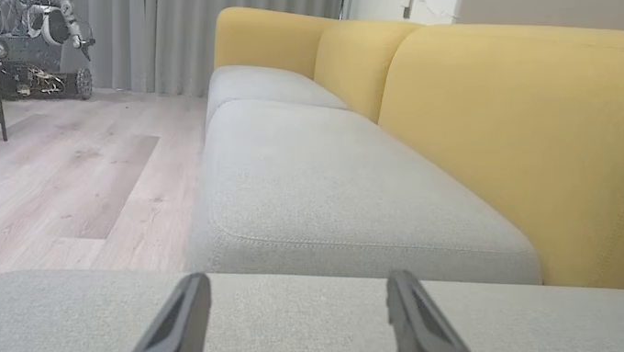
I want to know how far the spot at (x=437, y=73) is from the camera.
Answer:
Approx. 1.307 metres
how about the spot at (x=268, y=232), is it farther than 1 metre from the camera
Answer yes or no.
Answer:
No
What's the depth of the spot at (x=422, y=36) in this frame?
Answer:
Approx. 1.504 metres
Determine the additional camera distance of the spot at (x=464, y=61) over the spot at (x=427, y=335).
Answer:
Approx. 1.093 metres
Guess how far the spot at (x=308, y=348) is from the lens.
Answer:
Approx. 0.337 metres
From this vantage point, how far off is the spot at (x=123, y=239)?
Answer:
Approx. 1.257 metres
